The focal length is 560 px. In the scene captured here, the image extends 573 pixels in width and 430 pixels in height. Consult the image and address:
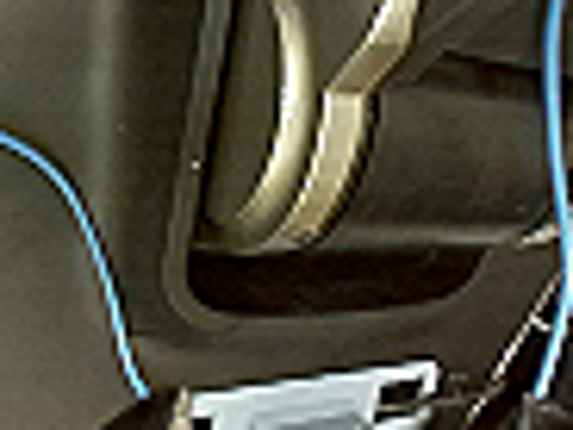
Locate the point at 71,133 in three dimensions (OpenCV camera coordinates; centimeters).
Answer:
(-9.5, -3.6, 23.9)

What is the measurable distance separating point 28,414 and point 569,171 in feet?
0.904

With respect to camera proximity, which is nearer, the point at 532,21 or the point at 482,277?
the point at 532,21

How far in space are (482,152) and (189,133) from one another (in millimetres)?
120

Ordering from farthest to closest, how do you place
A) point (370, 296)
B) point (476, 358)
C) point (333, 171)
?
point (476, 358) → point (370, 296) → point (333, 171)

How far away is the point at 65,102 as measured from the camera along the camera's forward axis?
0.235 m

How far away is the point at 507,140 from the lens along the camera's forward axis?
239 millimetres

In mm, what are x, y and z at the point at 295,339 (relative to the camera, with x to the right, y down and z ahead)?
(5, 70, 318)

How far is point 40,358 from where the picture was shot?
249mm

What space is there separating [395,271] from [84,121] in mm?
216

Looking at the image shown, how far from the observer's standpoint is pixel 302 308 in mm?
298

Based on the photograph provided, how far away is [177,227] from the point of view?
238 millimetres

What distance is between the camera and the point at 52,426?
261 millimetres

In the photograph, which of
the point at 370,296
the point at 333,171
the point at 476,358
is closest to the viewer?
the point at 333,171

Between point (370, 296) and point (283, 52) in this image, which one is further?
point (370, 296)

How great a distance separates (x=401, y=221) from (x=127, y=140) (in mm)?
124

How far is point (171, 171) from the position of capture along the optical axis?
0.240m

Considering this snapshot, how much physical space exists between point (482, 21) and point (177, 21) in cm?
12.3

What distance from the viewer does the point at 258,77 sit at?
217 mm

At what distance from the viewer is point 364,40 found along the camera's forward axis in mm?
193

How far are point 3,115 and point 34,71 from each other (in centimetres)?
2.2

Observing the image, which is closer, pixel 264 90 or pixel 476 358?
pixel 264 90

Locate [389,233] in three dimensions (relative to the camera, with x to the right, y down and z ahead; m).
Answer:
(0.042, 0.008, 0.237)
